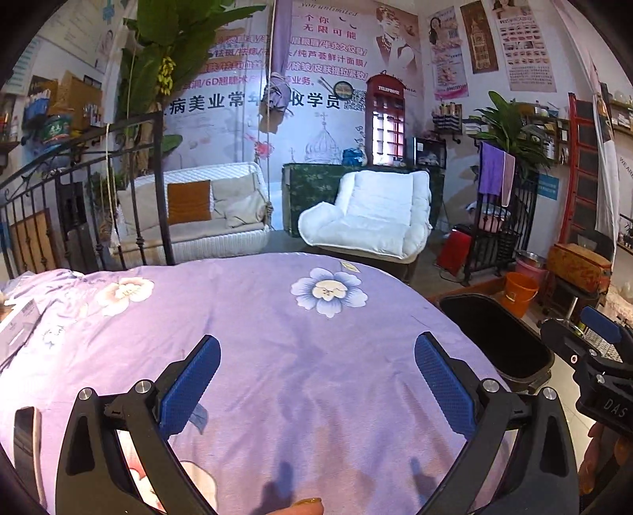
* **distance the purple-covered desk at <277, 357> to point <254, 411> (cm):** 9.1
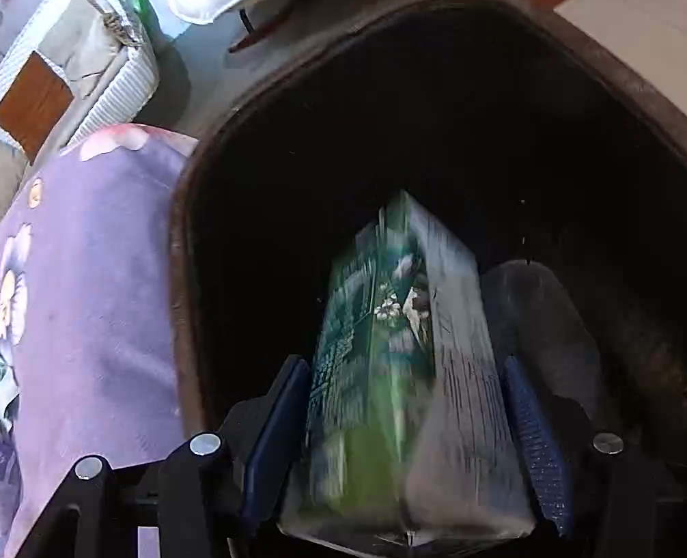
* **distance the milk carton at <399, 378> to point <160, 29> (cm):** 258.3
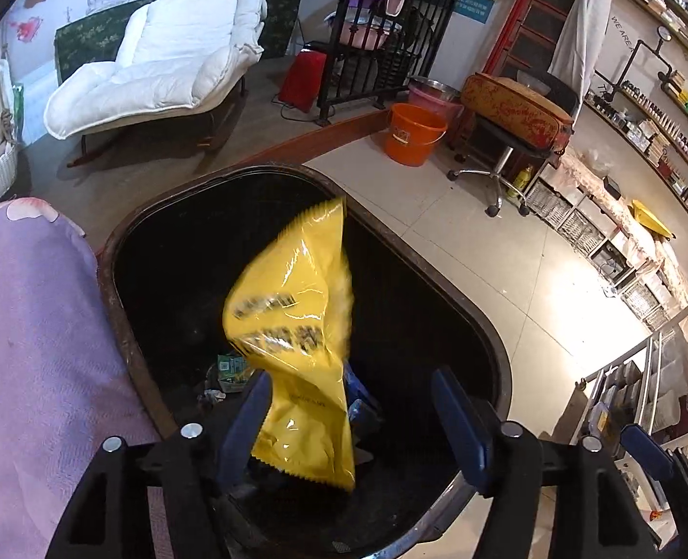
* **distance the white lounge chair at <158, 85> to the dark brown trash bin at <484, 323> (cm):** 105.3
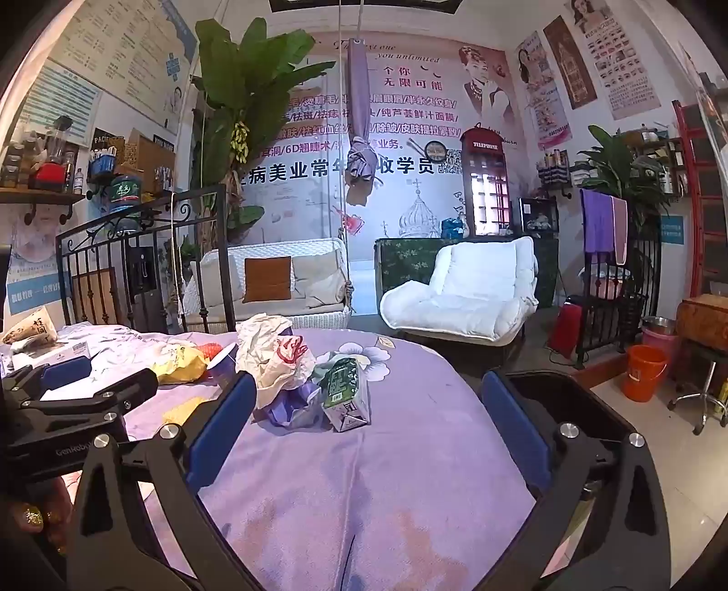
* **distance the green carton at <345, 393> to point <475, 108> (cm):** 347.6
